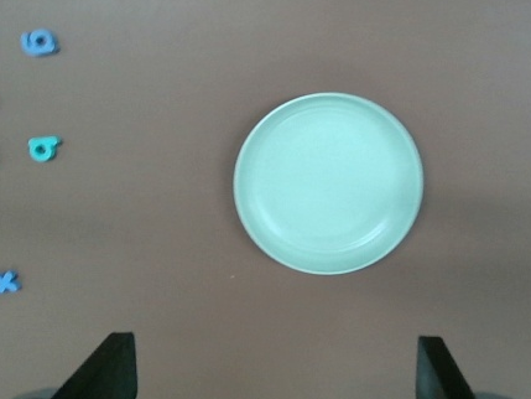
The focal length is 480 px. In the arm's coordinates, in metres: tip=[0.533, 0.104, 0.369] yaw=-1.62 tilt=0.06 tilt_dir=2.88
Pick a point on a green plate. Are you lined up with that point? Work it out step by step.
Green plate: pixel (329, 166)
Going straight down, the gripper lands at: (303, 166)
Gap right in the picture ≈ 0.028 m
Gap up in the picture ≈ -0.001 m
Picture right, in the arm's axes = (cos(yaw), sin(yaw)) = (cos(-1.62), sin(-1.62)) = (-0.049, -0.999)
Picture up, in the arm's axes = (-sin(yaw), cos(yaw)) = (0.999, -0.049)
Move = gap right · picture right + gap up · picture up = 0.028 · (-0.049, -0.999) + (-0.001) · (0.999, -0.049) = (-0.002, -0.028) m
Target = tip + move = (0.533, 0.104) + (-0.002, -0.028) = (0.531, 0.076) m
Distance to move = √((-0.002)² + (-0.028)²) = 0.028 m
Lined up (within 0.02 m)? 0.028 ≥ 0.02, so no
